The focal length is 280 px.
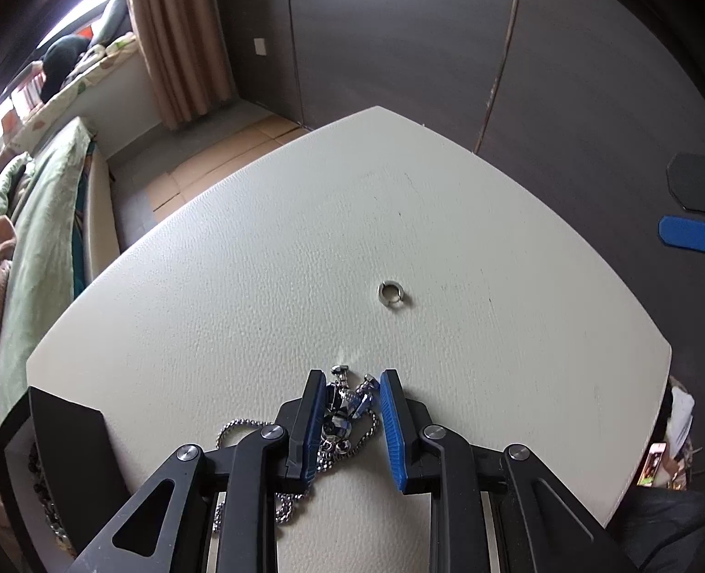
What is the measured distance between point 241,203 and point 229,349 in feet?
0.342

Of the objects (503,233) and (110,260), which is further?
(110,260)

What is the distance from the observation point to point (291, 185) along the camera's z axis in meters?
0.188

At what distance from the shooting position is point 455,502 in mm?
47

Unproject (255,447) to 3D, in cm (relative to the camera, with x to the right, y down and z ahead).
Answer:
(-2.8, 4.5, 6.7)

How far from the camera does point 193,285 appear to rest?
0.492ft

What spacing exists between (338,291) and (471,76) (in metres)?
0.568

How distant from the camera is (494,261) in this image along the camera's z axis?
0.153m

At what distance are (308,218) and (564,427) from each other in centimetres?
19.3

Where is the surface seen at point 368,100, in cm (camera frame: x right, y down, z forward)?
(4.7, -53.4, 68.2)

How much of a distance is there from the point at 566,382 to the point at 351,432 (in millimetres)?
119

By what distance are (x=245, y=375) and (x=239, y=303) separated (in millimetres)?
40

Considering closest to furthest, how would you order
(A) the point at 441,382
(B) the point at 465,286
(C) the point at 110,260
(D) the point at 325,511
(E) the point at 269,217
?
(D) the point at 325,511, (A) the point at 441,382, (B) the point at 465,286, (E) the point at 269,217, (C) the point at 110,260

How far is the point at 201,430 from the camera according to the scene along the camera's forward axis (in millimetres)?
110

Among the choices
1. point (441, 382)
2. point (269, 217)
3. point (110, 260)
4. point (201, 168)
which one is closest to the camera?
point (441, 382)

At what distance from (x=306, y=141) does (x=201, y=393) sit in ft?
0.674

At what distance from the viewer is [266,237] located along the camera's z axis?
165 mm

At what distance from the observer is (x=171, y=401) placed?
4.56 inches

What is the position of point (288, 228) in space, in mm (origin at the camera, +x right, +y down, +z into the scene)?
(-39, -36, 168)

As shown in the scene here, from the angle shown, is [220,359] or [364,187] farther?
[364,187]

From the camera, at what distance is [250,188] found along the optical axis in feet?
0.620

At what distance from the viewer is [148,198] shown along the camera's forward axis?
876mm

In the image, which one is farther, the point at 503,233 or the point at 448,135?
the point at 448,135
